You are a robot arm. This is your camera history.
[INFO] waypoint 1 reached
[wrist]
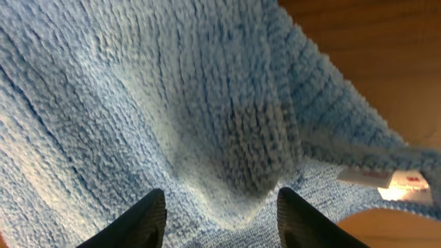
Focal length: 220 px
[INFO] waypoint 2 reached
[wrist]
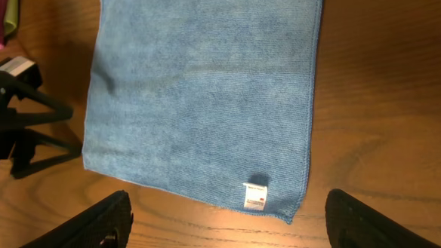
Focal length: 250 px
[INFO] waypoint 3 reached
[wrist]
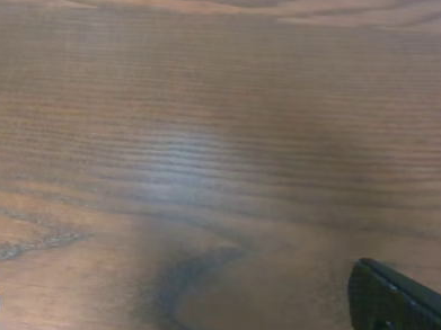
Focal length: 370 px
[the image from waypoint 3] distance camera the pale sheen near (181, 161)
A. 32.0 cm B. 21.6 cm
B.
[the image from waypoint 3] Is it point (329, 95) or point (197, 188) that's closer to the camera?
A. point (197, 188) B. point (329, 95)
A.
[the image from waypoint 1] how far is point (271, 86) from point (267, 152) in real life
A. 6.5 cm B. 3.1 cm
B.
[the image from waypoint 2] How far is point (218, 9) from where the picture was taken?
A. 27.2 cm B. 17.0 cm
A.
